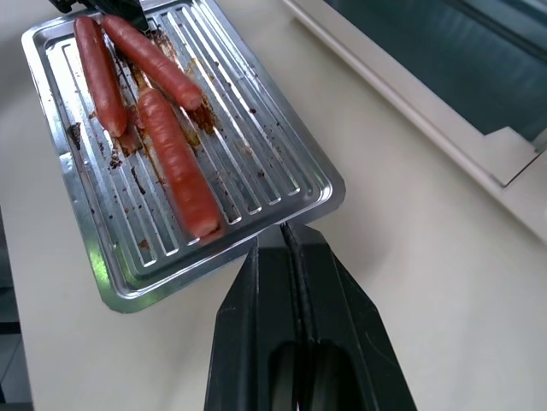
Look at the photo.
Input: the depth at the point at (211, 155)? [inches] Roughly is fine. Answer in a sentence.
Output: The point at (211, 155) sits 9 in from the camera.
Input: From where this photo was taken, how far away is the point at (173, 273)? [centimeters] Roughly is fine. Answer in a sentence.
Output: The estimated depth of the point at (173, 273) from the camera is 18 cm.
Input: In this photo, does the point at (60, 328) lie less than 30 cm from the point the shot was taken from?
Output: Yes
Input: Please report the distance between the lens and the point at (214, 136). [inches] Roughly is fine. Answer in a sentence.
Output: The distance between the lens and the point at (214, 136) is 9 in.
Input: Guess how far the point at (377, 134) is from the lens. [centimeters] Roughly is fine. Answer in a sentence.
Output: From the viewpoint of this photo, the point at (377, 134) is 23 cm away.
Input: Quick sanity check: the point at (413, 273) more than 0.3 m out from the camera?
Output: No
